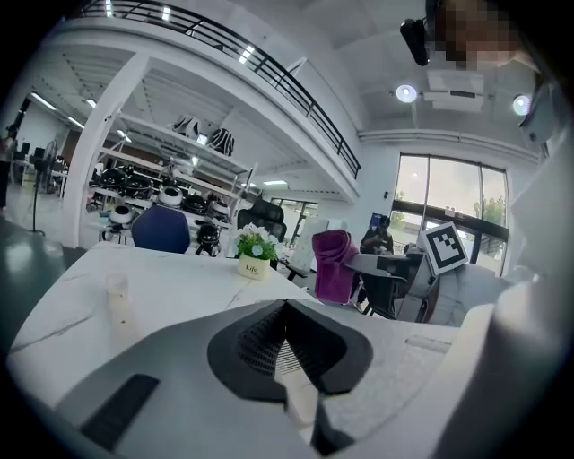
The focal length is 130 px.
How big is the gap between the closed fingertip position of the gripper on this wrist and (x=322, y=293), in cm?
16.1

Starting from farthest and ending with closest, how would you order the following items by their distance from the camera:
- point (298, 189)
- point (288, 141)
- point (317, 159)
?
point (298, 189), point (317, 159), point (288, 141)

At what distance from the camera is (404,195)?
3.035 meters

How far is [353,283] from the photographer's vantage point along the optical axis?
8.95 inches

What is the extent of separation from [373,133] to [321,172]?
9.028 feet

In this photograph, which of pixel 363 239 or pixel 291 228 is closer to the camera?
pixel 363 239

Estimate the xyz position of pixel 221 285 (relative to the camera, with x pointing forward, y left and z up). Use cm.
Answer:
(36.3, 18.8, -16.0)

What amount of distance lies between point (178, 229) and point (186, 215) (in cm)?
74.6

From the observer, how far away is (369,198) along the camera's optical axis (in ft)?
11.573

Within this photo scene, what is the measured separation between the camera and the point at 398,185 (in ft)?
10.423

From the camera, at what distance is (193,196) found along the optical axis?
1607 mm

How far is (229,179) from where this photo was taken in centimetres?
576.9

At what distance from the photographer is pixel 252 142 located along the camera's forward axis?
2.851 meters

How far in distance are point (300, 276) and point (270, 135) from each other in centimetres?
269.7

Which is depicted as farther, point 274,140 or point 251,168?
point 274,140

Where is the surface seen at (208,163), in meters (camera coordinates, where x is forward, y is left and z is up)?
(2.007, 1.309, 1.162)

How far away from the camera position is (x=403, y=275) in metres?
0.156

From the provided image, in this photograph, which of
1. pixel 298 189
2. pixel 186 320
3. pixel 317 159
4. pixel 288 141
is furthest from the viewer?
pixel 298 189

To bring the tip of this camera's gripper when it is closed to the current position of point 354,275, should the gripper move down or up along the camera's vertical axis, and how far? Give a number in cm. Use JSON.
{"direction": "down", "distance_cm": 2.8}

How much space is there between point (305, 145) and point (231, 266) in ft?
7.760

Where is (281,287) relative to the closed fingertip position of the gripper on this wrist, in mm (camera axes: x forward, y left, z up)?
(372, 22, -155)

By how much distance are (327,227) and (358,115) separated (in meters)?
3.757

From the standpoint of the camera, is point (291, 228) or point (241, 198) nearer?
point (241, 198)

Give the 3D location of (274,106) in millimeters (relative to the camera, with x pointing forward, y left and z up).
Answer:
(1577, 149, 1844)

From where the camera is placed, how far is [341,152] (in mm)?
3133

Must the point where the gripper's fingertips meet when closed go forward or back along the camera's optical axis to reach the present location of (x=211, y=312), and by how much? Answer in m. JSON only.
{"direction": "forward", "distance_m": 0.136}

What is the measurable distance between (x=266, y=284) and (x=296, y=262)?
399.6cm
